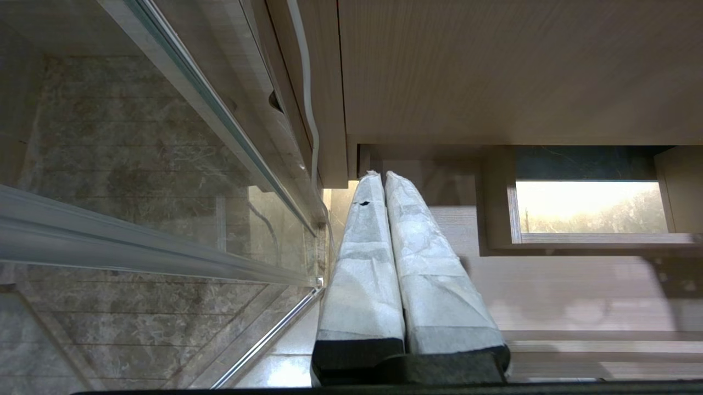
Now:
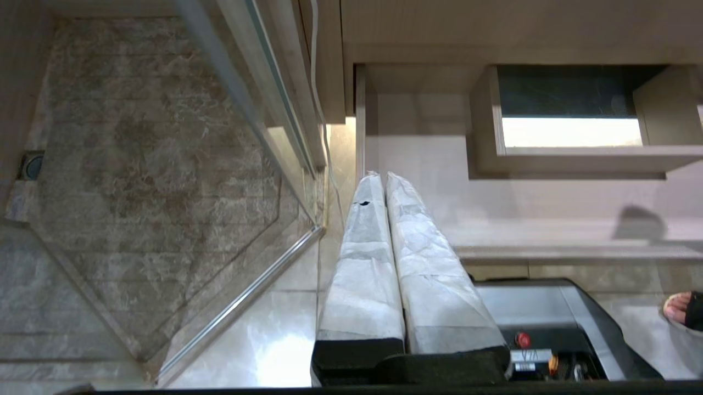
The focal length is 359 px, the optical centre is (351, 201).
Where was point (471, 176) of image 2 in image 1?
[482, 253]
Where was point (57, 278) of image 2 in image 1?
[44, 342]
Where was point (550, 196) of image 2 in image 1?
[566, 270]
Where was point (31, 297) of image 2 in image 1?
[17, 362]
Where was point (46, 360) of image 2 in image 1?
out of view
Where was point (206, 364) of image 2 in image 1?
out of view
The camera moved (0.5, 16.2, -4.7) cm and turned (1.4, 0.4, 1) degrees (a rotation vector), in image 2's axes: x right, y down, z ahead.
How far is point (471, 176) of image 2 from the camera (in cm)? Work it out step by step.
Match in image 1: (482, 253)
Lens distortion: small
Without the rotation = (482, 253) rotated by (-1.4, -0.4, -1) degrees = (481, 260)
Parallax in y = 260 - 176 = 84 px
Pixels from centre = 260 - 201 = 59 px
Depth = (focal length * move down - pixels from centre * move ahead) / parallax = (359 * 16.2 - 59 * (-4.7)) / 84 = (5815.8 - (-277.3)) / 84 = 6093.1 / 84 = 72.5 cm
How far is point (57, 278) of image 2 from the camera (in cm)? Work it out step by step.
Match in image 1: (44, 342)
Lens distortion: small
Without the rotation = (44, 342) rotated by (-1.4, -0.4, -1) degrees = (39, 359)
Parallax in y = 359 - 278 = 81 px
Pixels from centre = 359 - 201 = 158 px
Depth = (focal length * move down - pixels from centre * move ahead) / parallax = (359 * 16.2 - 158 * (-4.7)) / 81 = (5815.8 - (-742.6)) / 81 = 6558.4 / 81 = 81.0 cm
